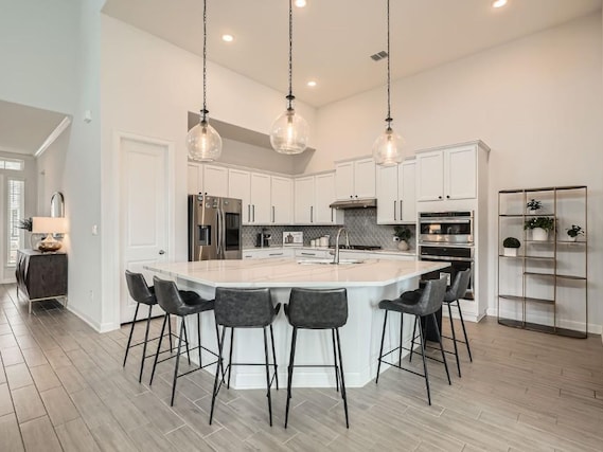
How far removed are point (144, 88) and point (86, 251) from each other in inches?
91.7

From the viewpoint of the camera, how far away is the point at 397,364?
3.05 metres

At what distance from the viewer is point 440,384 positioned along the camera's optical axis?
2.66 metres

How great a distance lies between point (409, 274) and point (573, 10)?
395 cm

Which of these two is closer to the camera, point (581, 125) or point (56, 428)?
point (56, 428)

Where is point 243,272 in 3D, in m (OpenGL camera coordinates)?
(-0.49, -0.40, -2.79)

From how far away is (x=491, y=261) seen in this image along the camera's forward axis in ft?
15.3

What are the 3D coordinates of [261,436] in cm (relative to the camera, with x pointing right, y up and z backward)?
(-25, -131, -204)

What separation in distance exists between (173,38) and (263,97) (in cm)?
175

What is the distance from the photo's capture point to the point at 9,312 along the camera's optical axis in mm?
4916

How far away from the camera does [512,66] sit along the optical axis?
14.7 ft

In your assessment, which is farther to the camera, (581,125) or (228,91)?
(228,91)

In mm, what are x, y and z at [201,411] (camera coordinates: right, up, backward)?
(-700, -1307, -2318)

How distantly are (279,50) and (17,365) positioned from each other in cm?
481

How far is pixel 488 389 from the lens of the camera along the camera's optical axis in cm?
261

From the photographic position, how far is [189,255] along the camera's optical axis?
481 centimetres

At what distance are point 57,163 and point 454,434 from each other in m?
6.90

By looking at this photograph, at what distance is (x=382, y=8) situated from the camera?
3833 mm

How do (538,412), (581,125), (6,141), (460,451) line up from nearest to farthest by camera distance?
(460,451) → (538,412) → (581,125) → (6,141)

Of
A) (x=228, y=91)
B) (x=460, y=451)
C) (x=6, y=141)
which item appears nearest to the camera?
(x=460, y=451)

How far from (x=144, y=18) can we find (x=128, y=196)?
2.21 meters

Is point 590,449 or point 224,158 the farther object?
point 224,158

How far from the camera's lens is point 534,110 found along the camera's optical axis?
432 cm
